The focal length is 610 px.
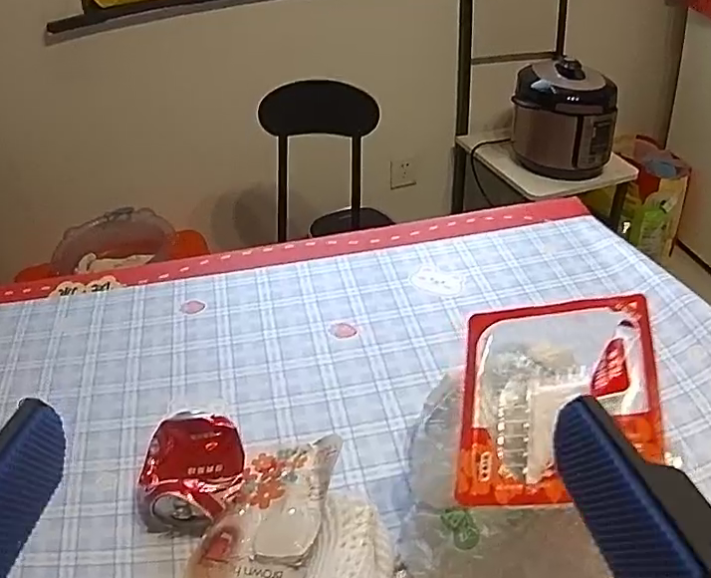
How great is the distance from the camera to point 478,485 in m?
0.345

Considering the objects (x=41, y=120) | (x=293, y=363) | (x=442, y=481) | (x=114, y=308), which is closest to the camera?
(x=442, y=481)

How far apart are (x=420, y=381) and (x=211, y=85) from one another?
1053mm

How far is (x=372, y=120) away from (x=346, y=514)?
91.6 cm

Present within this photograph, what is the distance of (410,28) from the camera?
1.502 meters

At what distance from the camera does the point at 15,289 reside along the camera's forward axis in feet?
2.425

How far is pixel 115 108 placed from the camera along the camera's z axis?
1.327 m

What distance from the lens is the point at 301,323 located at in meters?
0.687

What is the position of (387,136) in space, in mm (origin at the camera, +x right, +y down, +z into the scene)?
(93, -426, 1681)

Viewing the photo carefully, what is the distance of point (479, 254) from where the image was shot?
77.5 cm

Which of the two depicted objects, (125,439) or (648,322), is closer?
(648,322)

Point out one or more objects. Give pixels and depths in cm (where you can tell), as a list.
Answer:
- white foam net [340,559]
- clear plastic bag [494,542]
- crushed red can [193,466]: 50.4 cm
- tabletop [110,354]: 64.9 cm
- red-framed packet [561,396]

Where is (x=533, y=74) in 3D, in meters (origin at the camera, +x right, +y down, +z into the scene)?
(0.457, -0.532, 1.439)

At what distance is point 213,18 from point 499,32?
807mm

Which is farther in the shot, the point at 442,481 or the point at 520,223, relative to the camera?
the point at 520,223

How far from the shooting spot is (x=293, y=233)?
1729mm

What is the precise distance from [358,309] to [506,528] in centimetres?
35.8

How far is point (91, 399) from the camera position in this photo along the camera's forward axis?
597 millimetres
